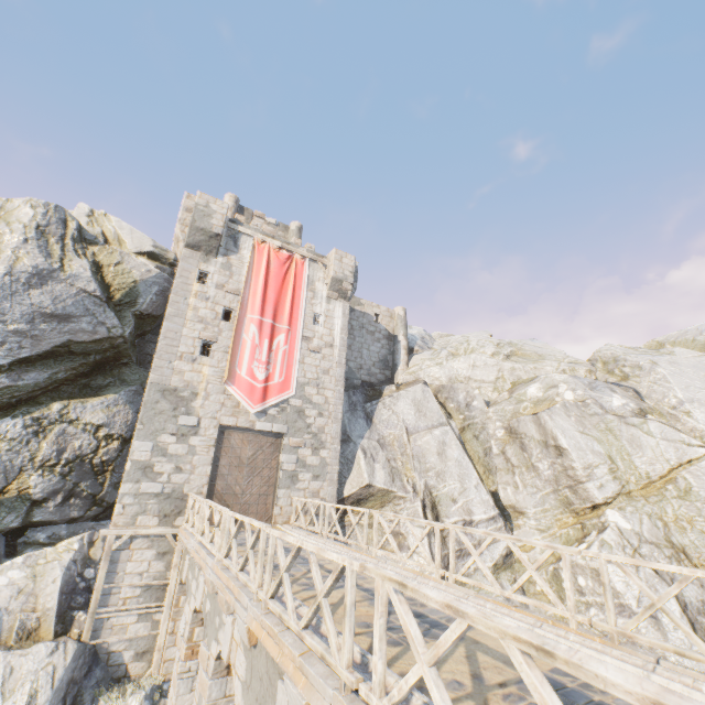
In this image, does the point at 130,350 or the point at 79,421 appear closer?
the point at 79,421

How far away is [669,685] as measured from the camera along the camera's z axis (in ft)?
13.6

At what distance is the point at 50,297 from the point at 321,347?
11.4 m

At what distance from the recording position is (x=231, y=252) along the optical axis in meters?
17.6

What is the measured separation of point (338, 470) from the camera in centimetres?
1867

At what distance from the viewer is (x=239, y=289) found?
1720 cm

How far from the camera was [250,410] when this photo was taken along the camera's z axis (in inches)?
623

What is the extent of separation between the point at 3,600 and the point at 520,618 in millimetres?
14799

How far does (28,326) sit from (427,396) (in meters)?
19.5

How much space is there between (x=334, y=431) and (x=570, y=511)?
1186 centimetres

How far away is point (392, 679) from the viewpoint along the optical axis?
387 cm

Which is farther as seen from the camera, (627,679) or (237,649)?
(237,649)

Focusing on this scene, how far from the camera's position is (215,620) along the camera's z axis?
8156 mm

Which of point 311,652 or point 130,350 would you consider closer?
point 311,652

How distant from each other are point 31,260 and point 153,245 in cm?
645

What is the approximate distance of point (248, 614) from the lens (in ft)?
19.5

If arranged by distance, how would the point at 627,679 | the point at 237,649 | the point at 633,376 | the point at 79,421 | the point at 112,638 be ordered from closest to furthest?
the point at 627,679 < the point at 237,649 < the point at 112,638 < the point at 79,421 < the point at 633,376

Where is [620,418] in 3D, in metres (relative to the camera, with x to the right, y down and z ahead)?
(13.89, 3.39, 18.25)

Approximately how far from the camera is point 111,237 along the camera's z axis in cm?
1848

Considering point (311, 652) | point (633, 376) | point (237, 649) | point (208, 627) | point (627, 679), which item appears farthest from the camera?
point (633, 376)

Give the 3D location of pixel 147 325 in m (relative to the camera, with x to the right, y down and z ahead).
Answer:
(-9.96, -1.31, 17.09)

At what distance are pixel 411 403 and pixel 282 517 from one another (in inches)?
400

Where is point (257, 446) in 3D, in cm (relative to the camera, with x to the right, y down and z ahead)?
(-432, 427, 1598)
